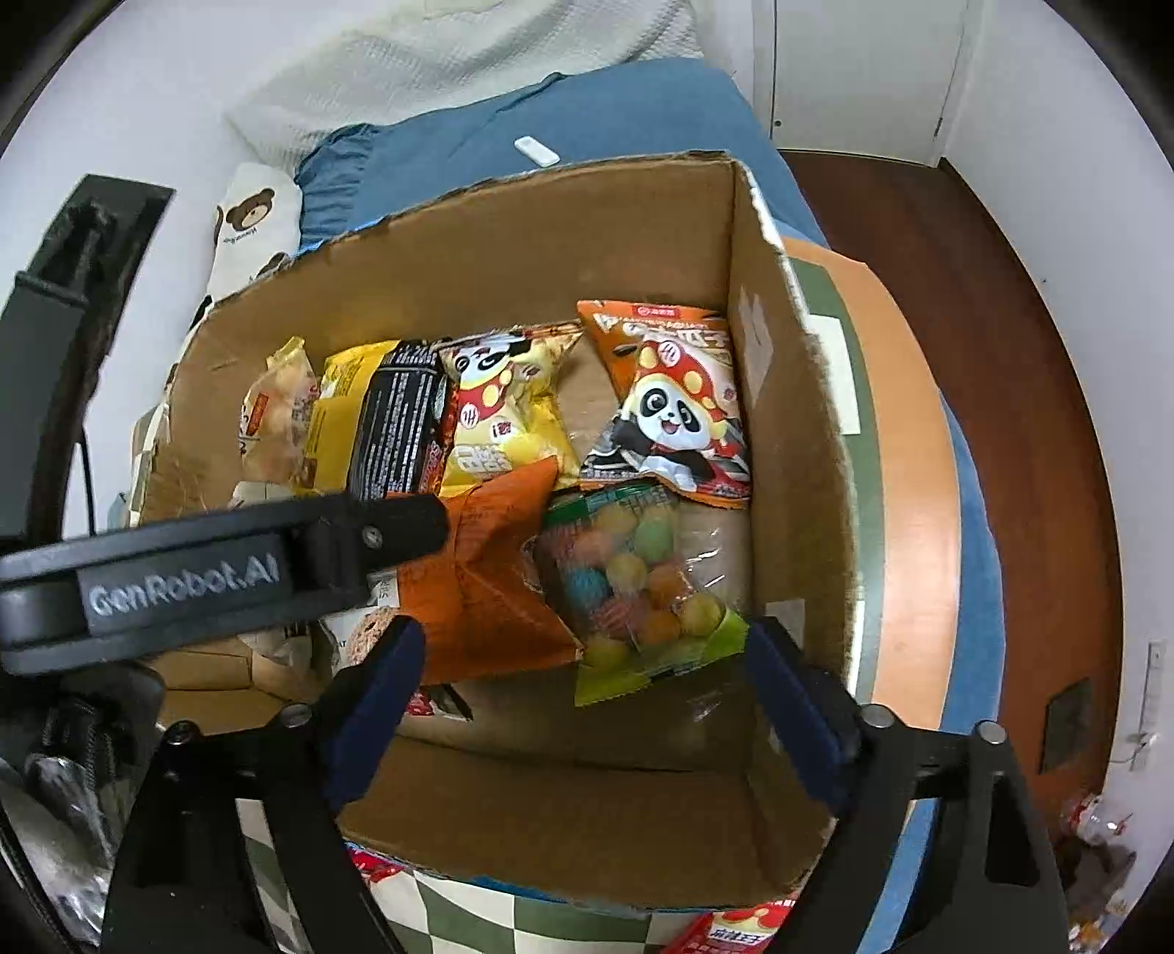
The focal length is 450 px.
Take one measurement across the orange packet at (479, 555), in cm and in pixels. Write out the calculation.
Physical size ≈ 7.5 cm
Edge pixels: (471, 489), (494, 674)
Apparent size = √((494 - 471)² + (674 - 489)²) = 186 px
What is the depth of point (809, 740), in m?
0.072
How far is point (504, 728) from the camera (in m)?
0.194
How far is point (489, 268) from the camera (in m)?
0.205
